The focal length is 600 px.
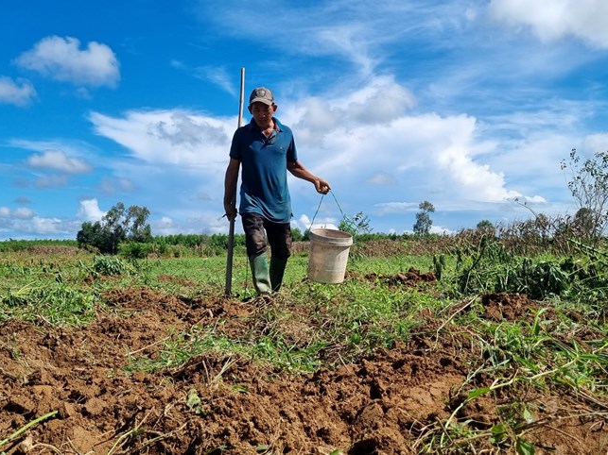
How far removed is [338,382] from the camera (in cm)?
273

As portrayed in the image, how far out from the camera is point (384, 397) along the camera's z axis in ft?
8.07

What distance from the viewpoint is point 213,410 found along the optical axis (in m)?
2.46

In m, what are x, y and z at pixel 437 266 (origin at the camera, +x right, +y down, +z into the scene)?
(1.39, 0.41, 6.24)

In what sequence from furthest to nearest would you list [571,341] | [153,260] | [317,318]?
[153,260], [317,318], [571,341]

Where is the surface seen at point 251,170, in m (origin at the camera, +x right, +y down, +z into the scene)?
(-0.48, -0.53, 5.48)

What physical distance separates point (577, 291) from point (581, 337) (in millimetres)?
1858

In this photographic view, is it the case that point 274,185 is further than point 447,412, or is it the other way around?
point 274,185

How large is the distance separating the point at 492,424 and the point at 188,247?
21.1 metres

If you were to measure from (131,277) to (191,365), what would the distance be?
5.37m

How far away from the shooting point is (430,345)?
296 centimetres

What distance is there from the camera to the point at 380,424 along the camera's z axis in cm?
223

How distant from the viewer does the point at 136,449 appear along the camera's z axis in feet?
7.80

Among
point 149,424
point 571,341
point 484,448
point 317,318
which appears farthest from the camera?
point 317,318

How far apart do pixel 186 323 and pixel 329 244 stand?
1739 millimetres

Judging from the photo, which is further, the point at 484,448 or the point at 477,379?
the point at 477,379

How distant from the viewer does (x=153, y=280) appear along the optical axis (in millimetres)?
7426

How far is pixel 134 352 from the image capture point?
3713 millimetres

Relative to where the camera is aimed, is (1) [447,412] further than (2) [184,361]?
No

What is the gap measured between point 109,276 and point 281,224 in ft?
11.7

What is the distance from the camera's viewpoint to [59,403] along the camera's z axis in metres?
2.73

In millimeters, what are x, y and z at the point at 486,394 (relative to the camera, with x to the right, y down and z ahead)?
(726, 664, 2388)

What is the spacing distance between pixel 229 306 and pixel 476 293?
2111 mm
